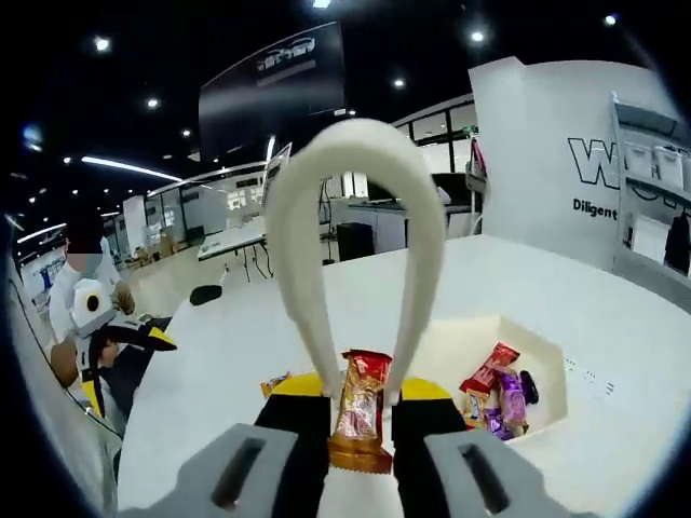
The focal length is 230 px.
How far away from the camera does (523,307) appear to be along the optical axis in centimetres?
34.4

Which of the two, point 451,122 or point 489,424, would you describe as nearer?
point 489,424

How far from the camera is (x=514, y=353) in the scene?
0.731 feet

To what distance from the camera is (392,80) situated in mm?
2398

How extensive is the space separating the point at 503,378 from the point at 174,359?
0.47m

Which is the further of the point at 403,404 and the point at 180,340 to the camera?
the point at 180,340

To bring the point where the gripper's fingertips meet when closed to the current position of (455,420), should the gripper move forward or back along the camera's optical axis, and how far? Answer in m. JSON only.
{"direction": "back", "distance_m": 0.060}

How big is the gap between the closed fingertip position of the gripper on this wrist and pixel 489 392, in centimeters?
15.4

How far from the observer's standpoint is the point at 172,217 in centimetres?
383.2

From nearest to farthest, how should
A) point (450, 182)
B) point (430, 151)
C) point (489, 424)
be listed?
point (489, 424) → point (450, 182) → point (430, 151)

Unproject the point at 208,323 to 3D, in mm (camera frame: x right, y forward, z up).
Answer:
(-305, 384, -105)

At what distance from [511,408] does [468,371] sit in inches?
3.42

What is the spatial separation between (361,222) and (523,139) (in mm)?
2114

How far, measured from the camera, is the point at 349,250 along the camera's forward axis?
8.326 ft

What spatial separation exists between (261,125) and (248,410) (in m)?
0.70

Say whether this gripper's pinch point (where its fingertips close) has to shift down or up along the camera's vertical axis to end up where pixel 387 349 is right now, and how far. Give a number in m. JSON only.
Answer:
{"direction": "down", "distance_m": 0.052}

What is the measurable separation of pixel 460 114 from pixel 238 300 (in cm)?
371.5

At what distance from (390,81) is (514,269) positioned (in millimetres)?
3378

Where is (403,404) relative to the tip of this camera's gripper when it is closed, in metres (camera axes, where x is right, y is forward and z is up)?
(0.007, -0.046, 0.000)

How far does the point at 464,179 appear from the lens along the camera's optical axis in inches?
93.75

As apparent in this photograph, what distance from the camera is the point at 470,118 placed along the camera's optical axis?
2472mm

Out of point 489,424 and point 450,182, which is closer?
point 489,424

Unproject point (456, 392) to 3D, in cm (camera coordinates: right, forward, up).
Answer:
(10.5, 20.4, -13.0)

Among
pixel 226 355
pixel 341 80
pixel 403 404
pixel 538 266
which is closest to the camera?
pixel 403 404

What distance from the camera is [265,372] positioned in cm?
26.6

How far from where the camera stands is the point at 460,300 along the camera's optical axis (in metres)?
0.40

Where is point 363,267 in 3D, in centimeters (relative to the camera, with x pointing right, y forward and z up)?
(1.4, 62.7, 1.3)
